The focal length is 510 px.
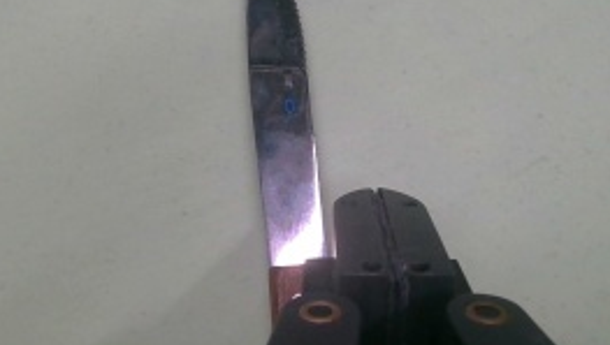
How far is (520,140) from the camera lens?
0.133 meters

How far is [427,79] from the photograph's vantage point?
0.140m

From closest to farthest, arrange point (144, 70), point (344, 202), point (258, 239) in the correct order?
point (344, 202)
point (258, 239)
point (144, 70)

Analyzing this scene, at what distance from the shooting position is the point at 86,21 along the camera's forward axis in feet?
0.475

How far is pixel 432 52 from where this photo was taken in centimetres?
14.4

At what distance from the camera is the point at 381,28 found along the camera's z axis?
0.147 m

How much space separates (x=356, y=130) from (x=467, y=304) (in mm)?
69

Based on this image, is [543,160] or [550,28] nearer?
[543,160]

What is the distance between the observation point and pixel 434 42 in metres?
0.146

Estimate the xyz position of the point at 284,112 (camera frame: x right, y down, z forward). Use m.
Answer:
(-0.005, -0.016, 0.133)

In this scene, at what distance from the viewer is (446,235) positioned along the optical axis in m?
0.120

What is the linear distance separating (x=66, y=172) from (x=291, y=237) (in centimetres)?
5.7

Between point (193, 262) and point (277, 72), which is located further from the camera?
point (277, 72)

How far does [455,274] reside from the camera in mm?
79

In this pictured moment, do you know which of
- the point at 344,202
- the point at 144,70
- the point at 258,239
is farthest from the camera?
the point at 144,70

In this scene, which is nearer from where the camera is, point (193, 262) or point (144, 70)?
point (193, 262)

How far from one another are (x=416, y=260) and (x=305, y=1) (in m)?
0.099

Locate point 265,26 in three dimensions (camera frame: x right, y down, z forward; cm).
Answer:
(-1.1, -4.1, 14.5)

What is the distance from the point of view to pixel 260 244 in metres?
0.118

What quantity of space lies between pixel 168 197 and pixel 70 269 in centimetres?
2.7

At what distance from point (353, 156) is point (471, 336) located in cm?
7.1

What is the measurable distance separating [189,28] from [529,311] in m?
0.116

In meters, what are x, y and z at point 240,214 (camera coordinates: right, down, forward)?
(-0.015, 0.010, 0.121)
